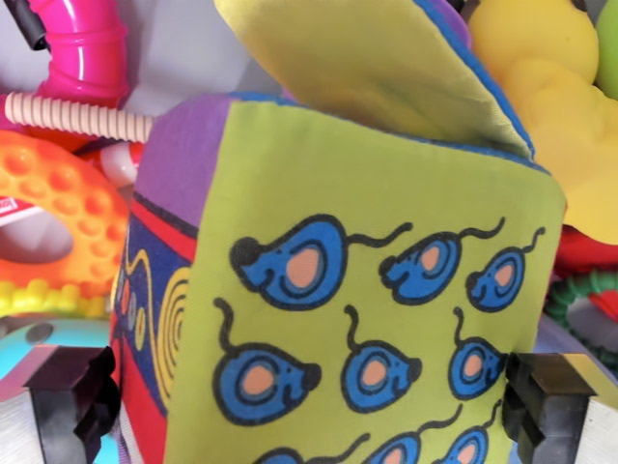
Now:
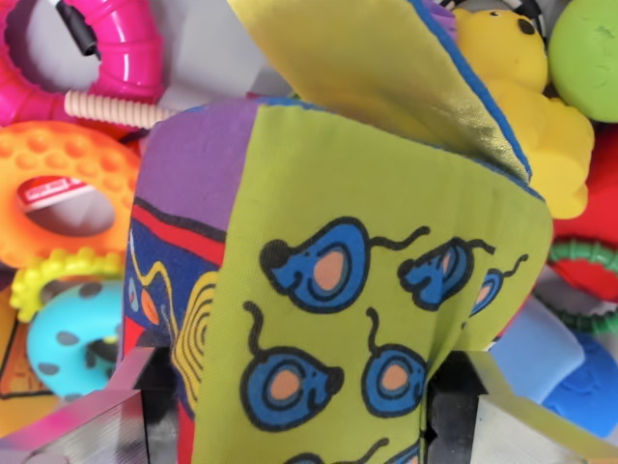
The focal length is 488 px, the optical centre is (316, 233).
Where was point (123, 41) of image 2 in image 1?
[76, 30]
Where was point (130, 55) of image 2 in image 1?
[86, 48]
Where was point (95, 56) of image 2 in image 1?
[46, 51]
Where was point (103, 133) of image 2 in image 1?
[54, 144]
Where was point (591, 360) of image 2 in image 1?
out of view
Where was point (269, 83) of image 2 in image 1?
[258, 83]
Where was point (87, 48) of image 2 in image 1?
[36, 41]
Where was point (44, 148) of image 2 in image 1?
out of view
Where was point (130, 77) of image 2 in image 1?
[86, 75]
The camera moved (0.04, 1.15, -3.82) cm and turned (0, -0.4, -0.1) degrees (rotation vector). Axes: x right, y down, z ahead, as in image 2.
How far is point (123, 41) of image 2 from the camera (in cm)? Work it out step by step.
Same point in image 1: (76, 30)
Lens distortion: small
Without the rotation = (76, 30) rotated by (0, 0.4, 0.1) degrees = (81, 30)
Disparity in x = 81 - 123 = -42 px
Pixels from centre = 81 - 316 = -235 px
Depth = (focal length · move right - pixels from centre · move ahead) / disparity = (488 · 0.04 - (-235) · (-3.82)) / (-42) = (19.52 - 897.7) / (-42) = -878.18 / (-42) = 20.9 cm
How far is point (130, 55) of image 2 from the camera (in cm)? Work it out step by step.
Same point in image 1: (86, 48)
Lens distortion: small
Without the rotation = (86, 48) rotated by (0, 0.4, 0.1) degrees = (90, 48)
Disparity in x = 90 - 130 = -40 px
Pixels from centre = 90 - 316 = -226 px
Depth = (focal length · move right - pixels from centre · move ahead) / disparity = (488 · 0.04 - (-226) · (-3.82)) / (-40) = (19.52 - 863.32) / (-40) = -843.8 / (-40) = 21.1 cm
